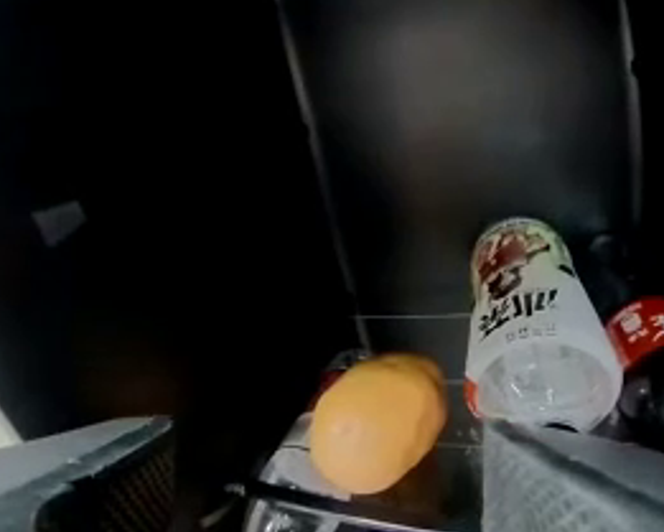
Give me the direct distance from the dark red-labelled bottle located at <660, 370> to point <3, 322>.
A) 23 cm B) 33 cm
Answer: B
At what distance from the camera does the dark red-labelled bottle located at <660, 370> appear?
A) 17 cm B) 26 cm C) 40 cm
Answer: A
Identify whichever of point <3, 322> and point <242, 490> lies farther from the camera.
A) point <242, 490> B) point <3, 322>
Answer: A
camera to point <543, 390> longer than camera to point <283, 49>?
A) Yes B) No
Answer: B
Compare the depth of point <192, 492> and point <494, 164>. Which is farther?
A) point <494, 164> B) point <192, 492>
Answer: A
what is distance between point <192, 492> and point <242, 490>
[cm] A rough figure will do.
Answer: 4 cm
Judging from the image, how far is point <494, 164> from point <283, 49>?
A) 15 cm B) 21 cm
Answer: B
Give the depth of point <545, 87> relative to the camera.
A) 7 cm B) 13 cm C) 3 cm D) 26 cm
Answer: D
